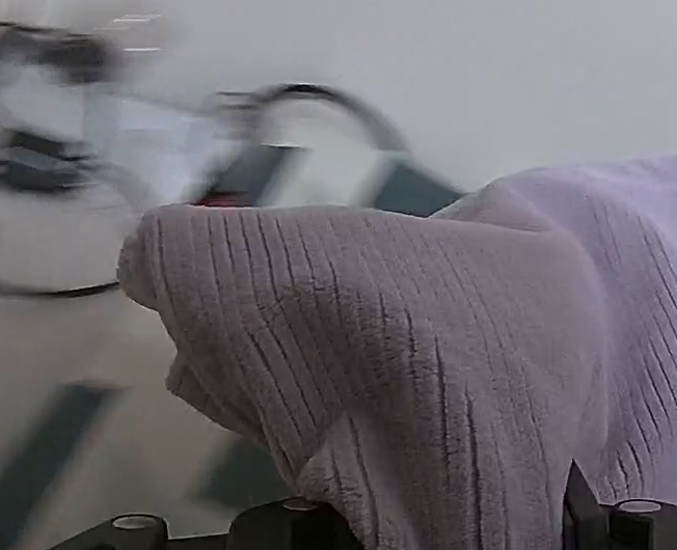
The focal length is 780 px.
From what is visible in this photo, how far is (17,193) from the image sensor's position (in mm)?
450

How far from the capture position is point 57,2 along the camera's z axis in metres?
0.616

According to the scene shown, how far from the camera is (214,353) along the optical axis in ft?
0.421

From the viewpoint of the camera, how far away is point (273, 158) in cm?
57.5

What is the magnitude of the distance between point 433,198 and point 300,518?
0.503m

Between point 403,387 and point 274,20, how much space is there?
20.97 inches

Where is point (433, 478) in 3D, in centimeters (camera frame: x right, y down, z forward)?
(1.3, 2.9, 10.9)

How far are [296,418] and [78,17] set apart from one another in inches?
23.43

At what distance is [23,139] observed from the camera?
1.564ft

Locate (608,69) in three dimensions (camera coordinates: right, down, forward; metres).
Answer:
(0.203, -0.160, 0.556)

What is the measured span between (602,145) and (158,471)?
0.431 metres

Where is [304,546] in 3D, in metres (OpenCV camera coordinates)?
(-0.005, 0.036, 0.100)

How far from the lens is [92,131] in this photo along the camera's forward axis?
0.532 meters

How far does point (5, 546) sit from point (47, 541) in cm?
1.8

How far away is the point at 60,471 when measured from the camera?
30.7 centimetres

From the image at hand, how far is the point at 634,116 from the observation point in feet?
1.865

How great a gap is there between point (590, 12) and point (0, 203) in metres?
0.431

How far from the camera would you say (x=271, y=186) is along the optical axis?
549 millimetres
